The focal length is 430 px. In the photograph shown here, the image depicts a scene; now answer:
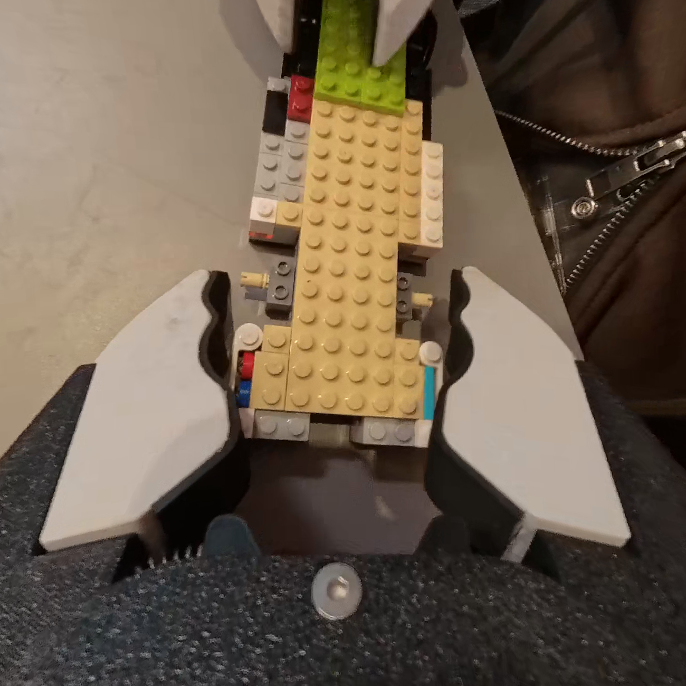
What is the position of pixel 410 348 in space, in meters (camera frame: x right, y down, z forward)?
(0.021, 0.000, 0.131)

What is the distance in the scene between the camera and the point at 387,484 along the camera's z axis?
150 millimetres

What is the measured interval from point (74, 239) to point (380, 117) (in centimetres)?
11.0

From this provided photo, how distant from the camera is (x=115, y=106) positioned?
0.461 feet

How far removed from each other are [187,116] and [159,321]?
0.300 ft

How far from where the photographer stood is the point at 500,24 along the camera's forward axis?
19.2 centimetres

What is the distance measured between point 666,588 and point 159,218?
15.2 cm

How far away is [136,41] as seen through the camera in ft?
0.475

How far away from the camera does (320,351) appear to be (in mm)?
126

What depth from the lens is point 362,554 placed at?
0.145 meters

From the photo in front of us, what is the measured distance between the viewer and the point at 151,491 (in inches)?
2.63

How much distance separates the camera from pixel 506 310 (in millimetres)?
104

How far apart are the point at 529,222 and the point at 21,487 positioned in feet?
0.610

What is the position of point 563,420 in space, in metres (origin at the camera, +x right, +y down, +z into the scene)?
(0.039, 0.013, 0.078)

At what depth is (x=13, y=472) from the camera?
69 mm

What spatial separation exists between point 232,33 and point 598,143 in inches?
5.88

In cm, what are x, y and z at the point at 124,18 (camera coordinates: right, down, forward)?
(-8.0, -12.0, 14.4)

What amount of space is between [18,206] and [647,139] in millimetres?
214
